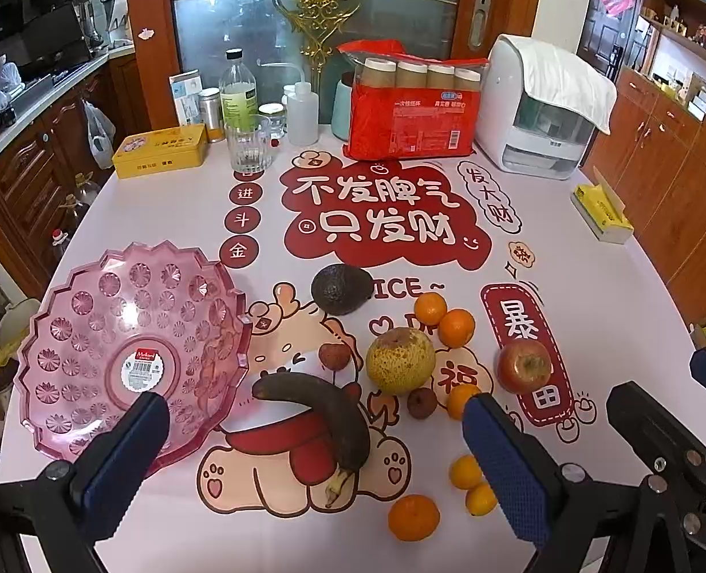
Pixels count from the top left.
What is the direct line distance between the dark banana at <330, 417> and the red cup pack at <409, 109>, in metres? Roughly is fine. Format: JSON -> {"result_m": 0.52}
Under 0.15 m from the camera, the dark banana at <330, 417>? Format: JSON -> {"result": false}
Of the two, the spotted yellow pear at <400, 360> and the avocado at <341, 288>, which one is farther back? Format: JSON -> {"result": "avocado"}
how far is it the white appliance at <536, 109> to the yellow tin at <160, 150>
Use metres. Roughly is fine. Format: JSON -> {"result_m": 0.72}
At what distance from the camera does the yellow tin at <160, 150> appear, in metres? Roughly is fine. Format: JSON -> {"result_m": 0.55}
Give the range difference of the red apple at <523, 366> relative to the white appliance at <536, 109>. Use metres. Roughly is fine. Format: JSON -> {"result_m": -0.22}
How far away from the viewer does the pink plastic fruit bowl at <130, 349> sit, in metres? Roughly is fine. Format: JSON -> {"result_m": 0.34}
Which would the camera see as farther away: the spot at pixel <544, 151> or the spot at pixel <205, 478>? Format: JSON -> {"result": "spot at pixel <544, 151>"}
